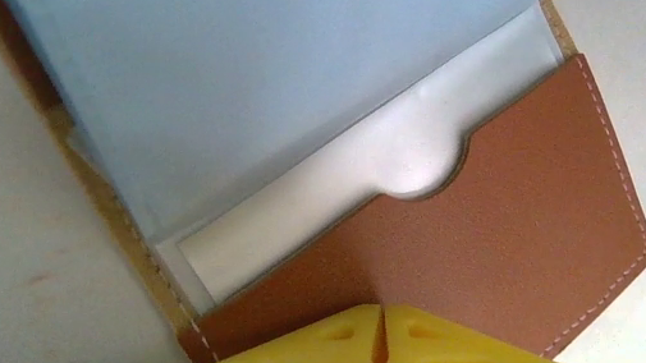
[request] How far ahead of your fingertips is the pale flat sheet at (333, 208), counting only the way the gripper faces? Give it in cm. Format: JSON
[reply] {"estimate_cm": 1.0}
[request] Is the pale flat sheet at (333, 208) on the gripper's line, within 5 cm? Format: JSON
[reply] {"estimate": true}
